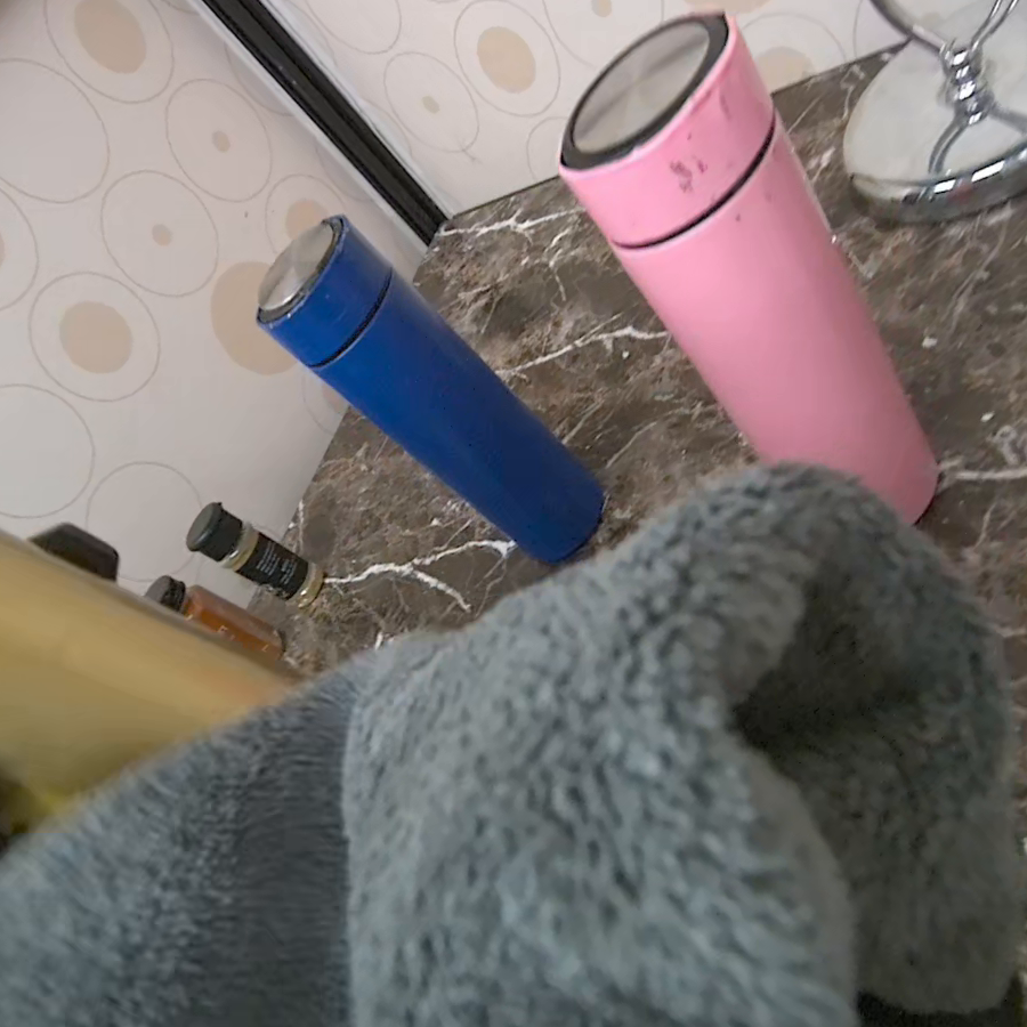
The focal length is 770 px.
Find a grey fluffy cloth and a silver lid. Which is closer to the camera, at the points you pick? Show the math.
Grey fluffy cloth: pixel (209, 970), depth ~ 7.4 cm
Silver lid: pixel (300, 261), depth ~ 35.8 cm
Compare the depths: 7.4 < 35.8
Closer: grey fluffy cloth
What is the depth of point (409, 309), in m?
0.375
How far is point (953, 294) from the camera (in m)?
0.396
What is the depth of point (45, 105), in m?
0.641
